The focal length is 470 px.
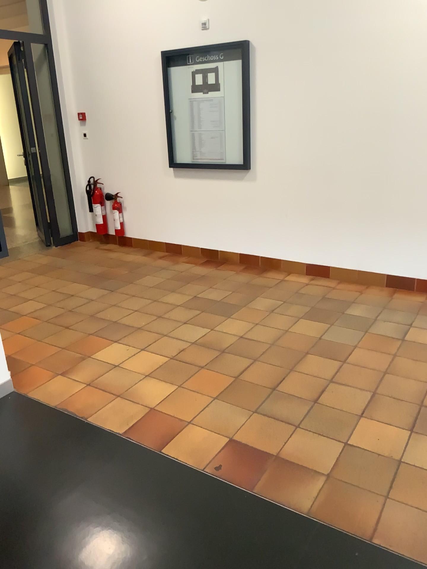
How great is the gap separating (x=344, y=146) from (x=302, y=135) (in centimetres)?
40

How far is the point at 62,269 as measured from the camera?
4906 millimetres

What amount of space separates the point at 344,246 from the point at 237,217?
3.72ft

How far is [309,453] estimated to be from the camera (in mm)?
2195

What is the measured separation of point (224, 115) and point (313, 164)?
1.02m

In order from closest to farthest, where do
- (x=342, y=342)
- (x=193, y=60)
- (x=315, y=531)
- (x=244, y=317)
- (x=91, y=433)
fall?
(x=315, y=531)
(x=91, y=433)
(x=342, y=342)
(x=244, y=317)
(x=193, y=60)

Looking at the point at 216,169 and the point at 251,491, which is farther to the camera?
the point at 216,169

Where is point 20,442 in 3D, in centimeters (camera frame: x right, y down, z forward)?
(-95, 81, 233)

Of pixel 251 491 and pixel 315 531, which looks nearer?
pixel 315 531

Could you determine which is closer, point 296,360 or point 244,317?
point 296,360

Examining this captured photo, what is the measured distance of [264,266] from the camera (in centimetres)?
479

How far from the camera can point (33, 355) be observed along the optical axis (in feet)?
10.5

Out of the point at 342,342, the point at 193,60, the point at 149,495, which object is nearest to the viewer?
the point at 149,495

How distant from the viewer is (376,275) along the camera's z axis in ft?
14.3

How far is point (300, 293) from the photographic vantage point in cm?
413

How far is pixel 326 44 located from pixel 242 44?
795mm

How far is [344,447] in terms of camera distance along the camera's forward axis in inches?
87.8

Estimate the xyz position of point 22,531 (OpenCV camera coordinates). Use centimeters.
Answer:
(-74, 98, 184)

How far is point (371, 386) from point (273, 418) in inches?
25.6

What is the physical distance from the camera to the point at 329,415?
246 cm

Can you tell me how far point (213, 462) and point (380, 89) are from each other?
314cm

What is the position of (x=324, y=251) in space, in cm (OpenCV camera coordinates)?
(106, -26, 448)

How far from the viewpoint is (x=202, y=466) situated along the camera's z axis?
2143mm
